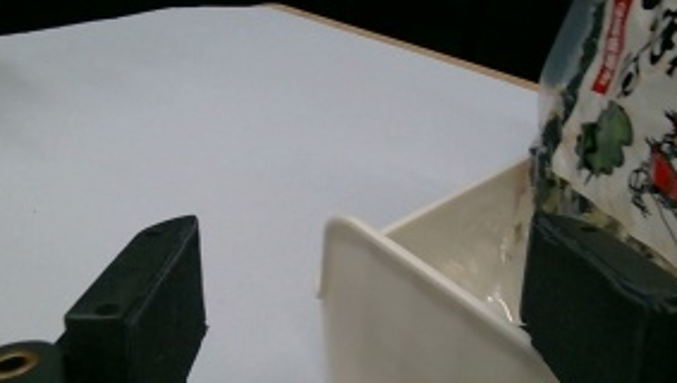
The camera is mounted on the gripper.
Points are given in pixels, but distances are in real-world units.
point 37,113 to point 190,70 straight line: 140 mm
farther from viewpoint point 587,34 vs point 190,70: Point 190,70
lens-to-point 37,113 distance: 389 mm
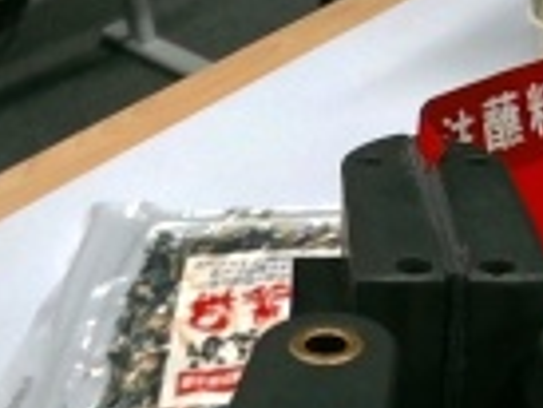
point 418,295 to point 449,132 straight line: 35 mm
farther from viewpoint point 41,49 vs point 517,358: Point 41,49
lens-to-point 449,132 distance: 111 mm
